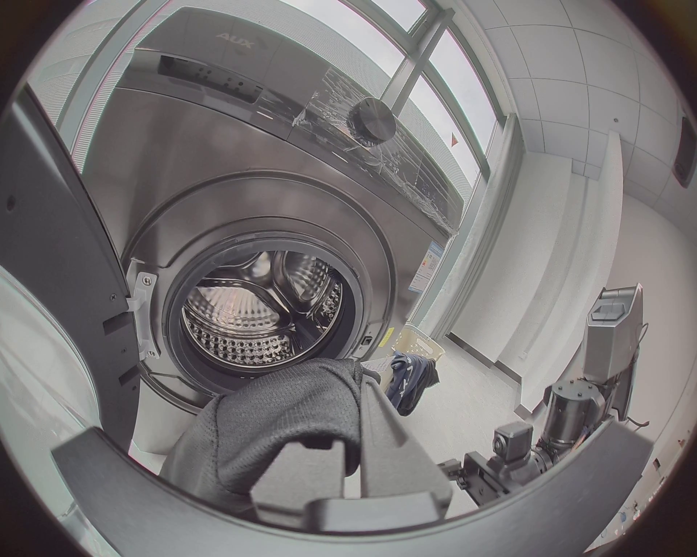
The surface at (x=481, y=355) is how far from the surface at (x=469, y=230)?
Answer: 1460 mm
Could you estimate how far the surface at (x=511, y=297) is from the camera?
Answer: 1707 mm
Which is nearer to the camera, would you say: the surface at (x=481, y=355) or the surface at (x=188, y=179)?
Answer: the surface at (x=188, y=179)
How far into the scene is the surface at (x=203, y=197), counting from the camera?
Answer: 154 mm
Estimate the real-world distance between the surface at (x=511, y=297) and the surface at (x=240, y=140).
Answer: 2521 mm
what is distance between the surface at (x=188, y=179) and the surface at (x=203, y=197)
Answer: 25 mm
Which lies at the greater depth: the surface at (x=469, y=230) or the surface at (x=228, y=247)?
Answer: the surface at (x=469, y=230)
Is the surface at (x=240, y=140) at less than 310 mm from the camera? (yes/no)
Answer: yes
